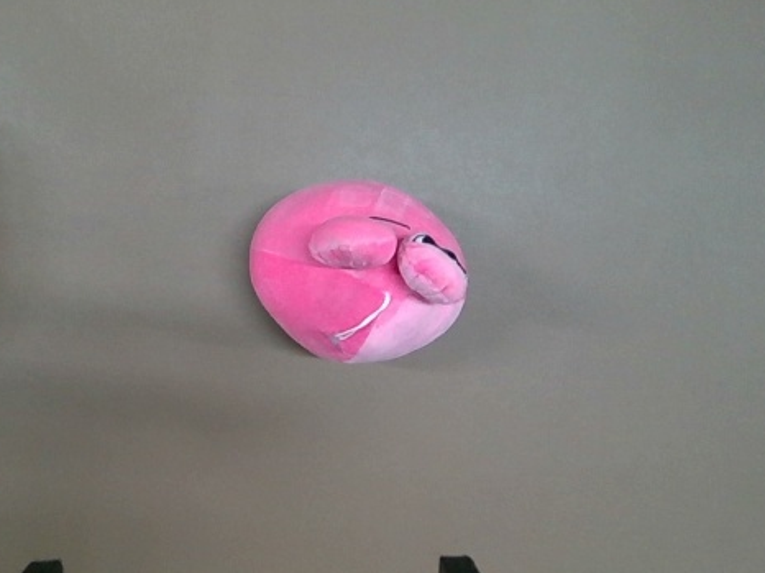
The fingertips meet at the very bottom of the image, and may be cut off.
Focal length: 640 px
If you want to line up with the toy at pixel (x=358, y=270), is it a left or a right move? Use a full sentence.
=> With respect to the fingers, the toy at pixel (x=358, y=270) is located on the right.
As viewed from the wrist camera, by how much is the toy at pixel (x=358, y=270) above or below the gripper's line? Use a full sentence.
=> The up/down offset of the toy at pixel (x=358, y=270) from the tool axis, in the end effector's frame, is 7.5 cm up.
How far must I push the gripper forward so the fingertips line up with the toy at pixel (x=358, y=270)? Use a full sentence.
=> Measured along the approach axis, the fingertips are short of the toy at pixel (x=358, y=270) by 31.6 cm.
